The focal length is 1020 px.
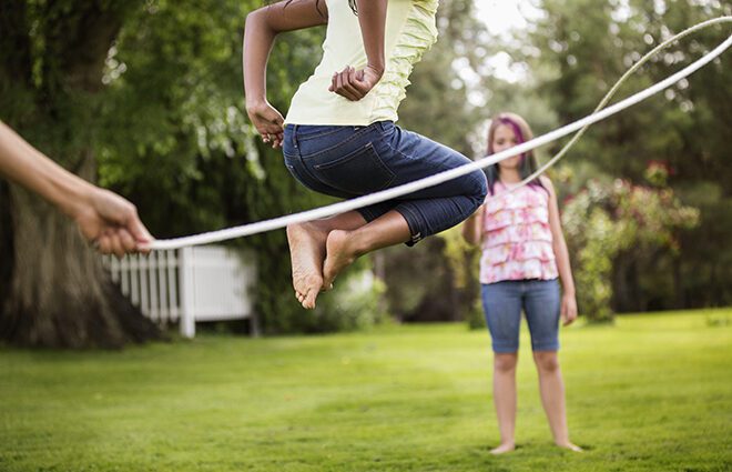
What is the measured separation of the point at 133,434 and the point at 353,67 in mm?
3810

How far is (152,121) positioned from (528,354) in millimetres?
4990

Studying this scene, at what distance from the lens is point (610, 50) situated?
88.4 ft

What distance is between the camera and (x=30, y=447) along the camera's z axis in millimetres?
5699

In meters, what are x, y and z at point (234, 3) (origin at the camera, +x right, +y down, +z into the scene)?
(-1.54, -2.72, 12.01)

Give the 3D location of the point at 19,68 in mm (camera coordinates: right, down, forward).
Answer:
(-3830, -1851, 11297)

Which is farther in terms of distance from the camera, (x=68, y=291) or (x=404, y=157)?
(x=68, y=291)

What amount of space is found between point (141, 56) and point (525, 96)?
1682 cm

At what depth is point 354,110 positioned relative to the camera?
3074 millimetres

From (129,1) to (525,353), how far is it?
561 centimetres

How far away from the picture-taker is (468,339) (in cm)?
1479

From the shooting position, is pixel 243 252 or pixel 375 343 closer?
pixel 375 343

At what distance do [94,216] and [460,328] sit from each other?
17.2m

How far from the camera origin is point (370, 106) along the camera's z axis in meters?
3.09

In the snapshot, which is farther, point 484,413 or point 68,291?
point 68,291

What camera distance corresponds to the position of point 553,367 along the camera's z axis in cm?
534

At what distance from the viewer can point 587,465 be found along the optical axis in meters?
4.73

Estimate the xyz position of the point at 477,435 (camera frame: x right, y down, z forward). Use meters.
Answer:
(0.63, 1.14, 5.82)

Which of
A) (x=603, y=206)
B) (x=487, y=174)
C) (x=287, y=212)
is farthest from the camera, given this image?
(x=603, y=206)

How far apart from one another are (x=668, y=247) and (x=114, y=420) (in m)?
16.9

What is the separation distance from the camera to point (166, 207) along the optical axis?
661 inches

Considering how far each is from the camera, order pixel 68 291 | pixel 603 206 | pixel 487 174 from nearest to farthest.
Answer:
pixel 487 174 → pixel 68 291 → pixel 603 206

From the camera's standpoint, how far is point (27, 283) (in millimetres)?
13039
